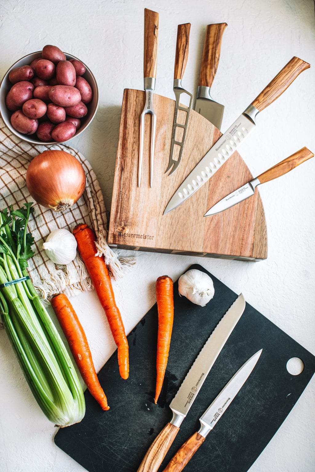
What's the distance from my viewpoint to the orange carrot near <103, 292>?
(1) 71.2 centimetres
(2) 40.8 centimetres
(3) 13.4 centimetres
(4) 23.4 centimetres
1
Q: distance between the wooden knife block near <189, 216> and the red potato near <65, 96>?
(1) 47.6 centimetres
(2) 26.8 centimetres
2
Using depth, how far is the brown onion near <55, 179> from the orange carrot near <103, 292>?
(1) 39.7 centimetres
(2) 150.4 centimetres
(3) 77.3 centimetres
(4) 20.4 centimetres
4
